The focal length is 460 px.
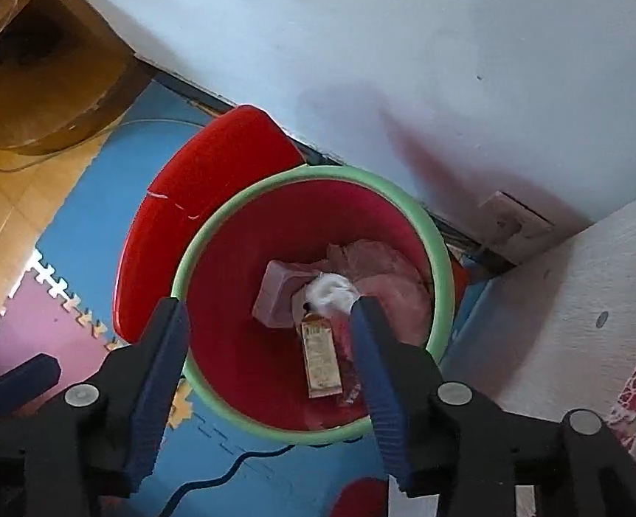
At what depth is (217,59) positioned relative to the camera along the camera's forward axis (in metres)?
0.632

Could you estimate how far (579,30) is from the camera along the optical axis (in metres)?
0.210

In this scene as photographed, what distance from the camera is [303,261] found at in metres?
0.557

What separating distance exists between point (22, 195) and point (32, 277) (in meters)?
0.236

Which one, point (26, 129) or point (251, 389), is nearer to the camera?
point (251, 389)

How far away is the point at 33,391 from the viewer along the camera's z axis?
0.627 feet

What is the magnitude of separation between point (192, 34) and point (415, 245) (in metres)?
0.434

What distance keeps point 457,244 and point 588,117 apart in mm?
461

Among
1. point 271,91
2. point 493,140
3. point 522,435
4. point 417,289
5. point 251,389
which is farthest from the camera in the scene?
point 271,91

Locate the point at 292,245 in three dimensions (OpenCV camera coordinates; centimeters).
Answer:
(-2.9, -1.5, 52.5)

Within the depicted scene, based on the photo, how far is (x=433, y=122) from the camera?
443 millimetres

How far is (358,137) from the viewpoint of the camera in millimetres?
612

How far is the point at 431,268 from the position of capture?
0.352 metres

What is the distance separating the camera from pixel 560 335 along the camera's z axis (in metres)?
0.326

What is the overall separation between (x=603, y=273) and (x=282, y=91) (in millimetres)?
482

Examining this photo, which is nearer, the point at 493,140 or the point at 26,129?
the point at 493,140

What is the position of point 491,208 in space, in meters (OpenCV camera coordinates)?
(0.224, -0.059, 0.556)

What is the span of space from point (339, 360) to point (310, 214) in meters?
0.172

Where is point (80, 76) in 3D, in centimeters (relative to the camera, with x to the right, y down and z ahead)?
(-57.2, -42.9, 92.6)

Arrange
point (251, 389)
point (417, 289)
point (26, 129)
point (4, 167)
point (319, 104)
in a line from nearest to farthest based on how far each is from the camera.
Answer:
point (251, 389) → point (417, 289) → point (319, 104) → point (26, 129) → point (4, 167)

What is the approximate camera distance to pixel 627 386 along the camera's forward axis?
19.5cm

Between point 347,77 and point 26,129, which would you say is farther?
point 26,129

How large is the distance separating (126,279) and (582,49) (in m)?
0.433
